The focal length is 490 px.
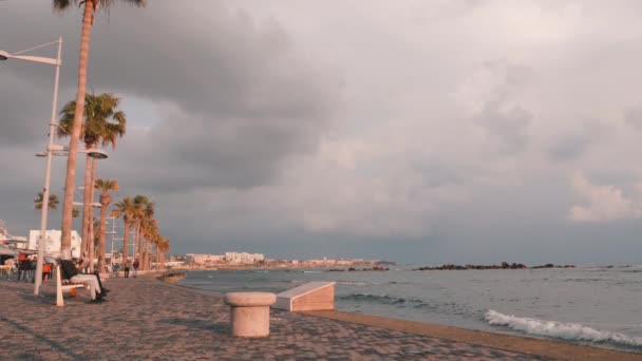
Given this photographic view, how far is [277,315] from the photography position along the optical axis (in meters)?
12.2

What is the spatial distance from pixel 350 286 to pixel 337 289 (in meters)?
7.67

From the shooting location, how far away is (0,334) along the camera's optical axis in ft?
26.9

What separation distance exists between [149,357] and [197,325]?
3.38 m

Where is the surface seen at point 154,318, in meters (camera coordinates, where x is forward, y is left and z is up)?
(10.98, 3.76, -3.12)

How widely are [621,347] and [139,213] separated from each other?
71398mm

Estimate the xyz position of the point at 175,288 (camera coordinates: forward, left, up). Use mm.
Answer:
(23531, 7043, -5250)

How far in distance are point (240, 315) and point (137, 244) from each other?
77309 millimetres

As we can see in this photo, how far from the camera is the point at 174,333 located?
28.6 feet

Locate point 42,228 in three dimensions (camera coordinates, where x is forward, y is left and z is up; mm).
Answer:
(17734, 10172, -1757)

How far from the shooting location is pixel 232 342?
25.5 feet

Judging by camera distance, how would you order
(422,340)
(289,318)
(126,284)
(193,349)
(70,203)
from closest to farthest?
(193,349), (422,340), (289,318), (70,203), (126,284)

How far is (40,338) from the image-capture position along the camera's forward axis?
309 inches

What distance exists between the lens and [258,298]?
8.30m

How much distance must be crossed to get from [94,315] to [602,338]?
46.0 feet

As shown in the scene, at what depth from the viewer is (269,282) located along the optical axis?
73000 mm

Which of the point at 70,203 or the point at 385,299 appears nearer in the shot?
the point at 70,203

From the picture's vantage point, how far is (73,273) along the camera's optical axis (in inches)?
535

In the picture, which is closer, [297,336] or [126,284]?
[297,336]

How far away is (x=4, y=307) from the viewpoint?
41.5ft

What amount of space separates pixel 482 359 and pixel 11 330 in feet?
26.0

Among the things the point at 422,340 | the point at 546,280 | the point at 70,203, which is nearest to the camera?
the point at 422,340

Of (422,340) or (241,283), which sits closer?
(422,340)
